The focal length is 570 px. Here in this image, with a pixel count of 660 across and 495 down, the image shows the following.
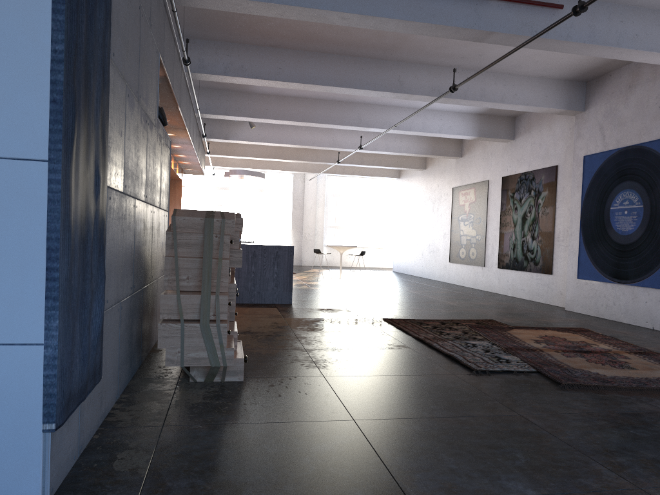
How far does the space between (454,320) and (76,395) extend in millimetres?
6252

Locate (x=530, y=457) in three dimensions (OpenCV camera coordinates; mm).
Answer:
(912, 1022, 2947)

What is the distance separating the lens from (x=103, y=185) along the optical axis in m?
2.84

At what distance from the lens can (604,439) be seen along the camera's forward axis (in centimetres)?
328

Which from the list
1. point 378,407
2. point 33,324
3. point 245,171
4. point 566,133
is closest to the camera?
point 33,324

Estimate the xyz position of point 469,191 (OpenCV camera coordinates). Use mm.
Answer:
(3019, -1805, 14959)

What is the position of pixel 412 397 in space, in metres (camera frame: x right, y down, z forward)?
(0.41, 0.97, 4.00)

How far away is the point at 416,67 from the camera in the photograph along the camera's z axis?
915 centimetres

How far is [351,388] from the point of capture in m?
4.18

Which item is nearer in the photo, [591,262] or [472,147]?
[591,262]

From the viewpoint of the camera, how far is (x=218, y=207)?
74.0 feet

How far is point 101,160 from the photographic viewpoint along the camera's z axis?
2.79m

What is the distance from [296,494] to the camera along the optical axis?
2.42 meters

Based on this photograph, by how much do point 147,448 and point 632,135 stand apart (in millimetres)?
8308

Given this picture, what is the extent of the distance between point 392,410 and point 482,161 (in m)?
11.5

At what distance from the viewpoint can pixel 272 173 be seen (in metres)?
22.9

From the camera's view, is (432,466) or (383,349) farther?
(383,349)

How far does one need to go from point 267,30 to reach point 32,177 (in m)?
6.49

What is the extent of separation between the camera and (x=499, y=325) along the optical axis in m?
7.72

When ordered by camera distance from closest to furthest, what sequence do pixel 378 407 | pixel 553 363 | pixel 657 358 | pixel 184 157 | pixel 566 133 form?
1. pixel 378 407
2. pixel 553 363
3. pixel 657 358
4. pixel 566 133
5. pixel 184 157

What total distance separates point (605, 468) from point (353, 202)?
2138cm

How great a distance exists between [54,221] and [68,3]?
84 centimetres

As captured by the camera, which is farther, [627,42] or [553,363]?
[627,42]
